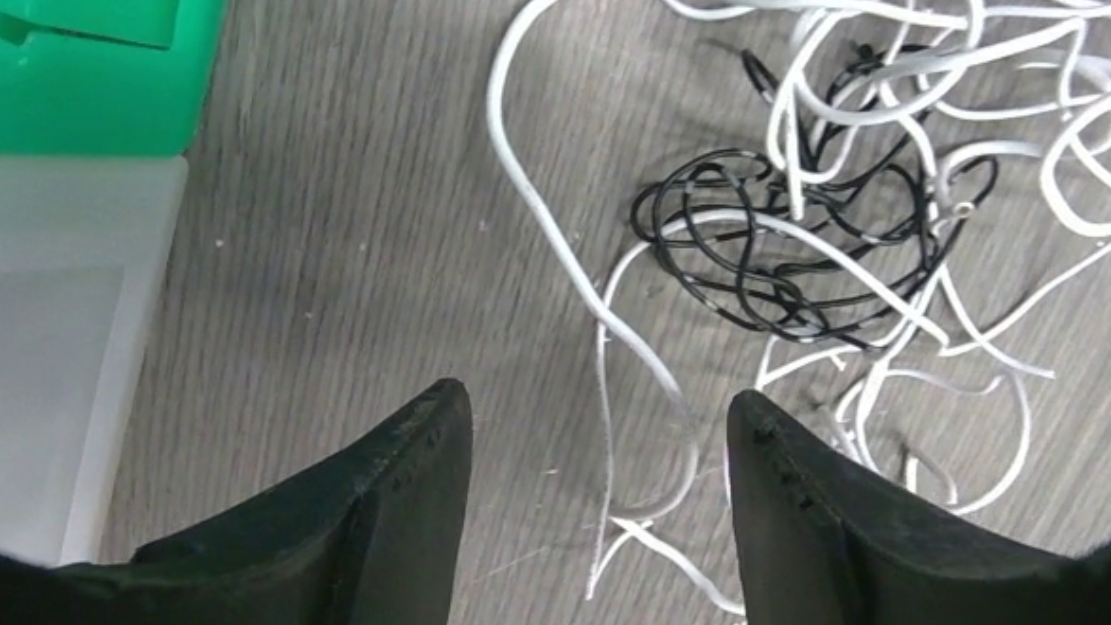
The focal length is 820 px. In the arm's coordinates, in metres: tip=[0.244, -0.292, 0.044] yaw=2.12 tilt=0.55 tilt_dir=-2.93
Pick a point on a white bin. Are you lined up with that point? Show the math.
White bin: pixel (35, 355)
Where the gripper would land: (569, 336)
Gap right in the image ≈ -0.082 m
Gap up in the image ≈ 0.022 m, after correcting for the viewing angle (in raw pixels, the point is below the landing spot)
Image right, in the arm's axes = (cos(yaw), sin(yaw)) = (cos(2.12), sin(2.12)) = (-0.522, 0.853)
Image up, in the arm's axes = (-sin(yaw), cos(yaw)) = (-0.853, -0.522)
Move = gap right · image right + gap up · image up = -0.082 · (-0.522, 0.853) + 0.022 · (-0.853, -0.522) = (0.024, -0.081) m
Goal = tip + move = (0.244, -0.292) + (0.024, -0.081) = (0.268, -0.373) m
Length of the move = √(0.024² + (-0.081)²) = 0.084 m
Lined up (within 0.02 m)? 0.084 ≥ 0.02, so no
